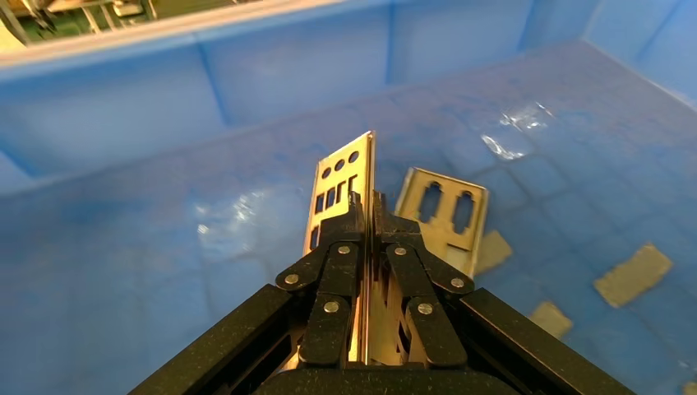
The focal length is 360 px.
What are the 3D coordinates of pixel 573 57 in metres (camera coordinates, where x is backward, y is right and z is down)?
(-0.307, 0.194, -0.125)

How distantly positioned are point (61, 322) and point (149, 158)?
111mm

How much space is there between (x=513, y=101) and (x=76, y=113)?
0.29m

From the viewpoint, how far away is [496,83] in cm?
28.6

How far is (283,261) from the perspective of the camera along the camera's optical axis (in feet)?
0.65

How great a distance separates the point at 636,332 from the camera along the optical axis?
17.1 centimetres

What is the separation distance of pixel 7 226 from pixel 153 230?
0.09 metres

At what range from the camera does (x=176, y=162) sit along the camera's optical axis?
9.45 inches

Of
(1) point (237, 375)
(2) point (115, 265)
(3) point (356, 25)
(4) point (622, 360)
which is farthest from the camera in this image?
(3) point (356, 25)

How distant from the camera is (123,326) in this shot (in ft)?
0.58

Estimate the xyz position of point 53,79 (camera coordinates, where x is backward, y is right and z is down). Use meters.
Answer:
(-0.190, -0.159, -0.066)

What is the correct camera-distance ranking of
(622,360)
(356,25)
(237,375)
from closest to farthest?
(237,375)
(622,360)
(356,25)

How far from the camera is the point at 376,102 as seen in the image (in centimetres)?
27.4

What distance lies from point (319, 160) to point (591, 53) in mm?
262

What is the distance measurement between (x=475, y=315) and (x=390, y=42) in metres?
0.21

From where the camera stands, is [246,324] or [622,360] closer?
[246,324]

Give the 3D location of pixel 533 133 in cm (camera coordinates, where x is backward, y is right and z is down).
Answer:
(-25.4, 13.1, -4.9)

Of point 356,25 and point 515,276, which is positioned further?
point 356,25

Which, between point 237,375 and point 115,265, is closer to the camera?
point 237,375

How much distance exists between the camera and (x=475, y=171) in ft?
0.77

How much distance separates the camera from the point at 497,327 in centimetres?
8.9

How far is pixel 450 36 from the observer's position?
0.884ft

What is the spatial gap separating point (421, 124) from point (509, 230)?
9.9 centimetres
